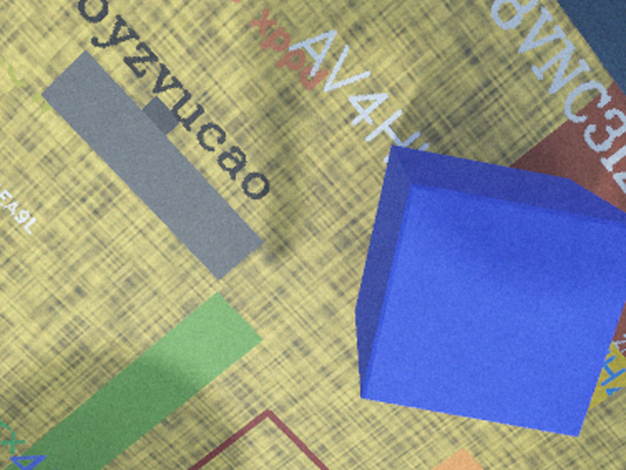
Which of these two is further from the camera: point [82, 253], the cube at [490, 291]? Farther: point [82, 253]
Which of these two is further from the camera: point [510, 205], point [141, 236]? Farther: point [141, 236]
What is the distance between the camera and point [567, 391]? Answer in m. It's roughly 0.127m from the lens.
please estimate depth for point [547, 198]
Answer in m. About 0.127m from the camera.
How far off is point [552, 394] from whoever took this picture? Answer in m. 0.127m from the camera.
